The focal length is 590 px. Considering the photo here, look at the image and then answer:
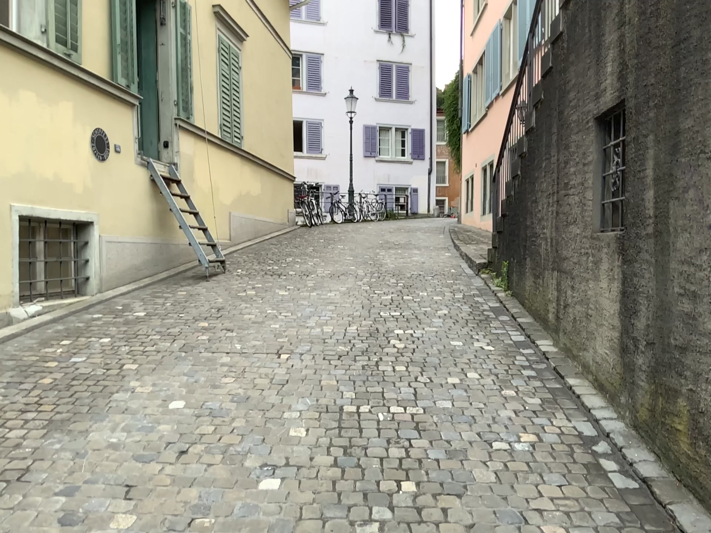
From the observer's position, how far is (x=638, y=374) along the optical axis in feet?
9.97

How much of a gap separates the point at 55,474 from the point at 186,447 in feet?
1.87

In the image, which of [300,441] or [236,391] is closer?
[300,441]

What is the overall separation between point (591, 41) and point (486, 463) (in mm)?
2719

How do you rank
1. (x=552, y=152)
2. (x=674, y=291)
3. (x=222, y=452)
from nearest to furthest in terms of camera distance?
(x=674, y=291) → (x=222, y=452) → (x=552, y=152)

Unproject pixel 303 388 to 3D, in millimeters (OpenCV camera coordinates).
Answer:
(-290, 754, 3652)

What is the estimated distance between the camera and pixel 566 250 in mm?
4254

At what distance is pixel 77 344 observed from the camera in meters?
4.38

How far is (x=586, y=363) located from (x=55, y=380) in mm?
3383

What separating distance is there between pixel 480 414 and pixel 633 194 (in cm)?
144

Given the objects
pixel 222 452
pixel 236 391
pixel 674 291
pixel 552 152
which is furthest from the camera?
pixel 552 152

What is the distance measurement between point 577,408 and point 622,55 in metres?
2.00

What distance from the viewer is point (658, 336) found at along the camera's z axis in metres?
2.81

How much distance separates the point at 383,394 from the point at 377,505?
3.83ft

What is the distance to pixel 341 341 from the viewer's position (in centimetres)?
461

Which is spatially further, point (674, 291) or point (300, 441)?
point (300, 441)

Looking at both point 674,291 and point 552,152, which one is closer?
point 674,291

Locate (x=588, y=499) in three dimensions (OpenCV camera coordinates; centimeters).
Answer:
(102, 99, 251)

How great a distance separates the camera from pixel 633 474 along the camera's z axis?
268 cm

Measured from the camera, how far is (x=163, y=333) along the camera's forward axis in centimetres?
472

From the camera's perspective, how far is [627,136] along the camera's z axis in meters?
3.19

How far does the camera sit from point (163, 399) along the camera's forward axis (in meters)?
3.42

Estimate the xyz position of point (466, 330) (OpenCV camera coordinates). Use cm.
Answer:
(98, 53, 494)
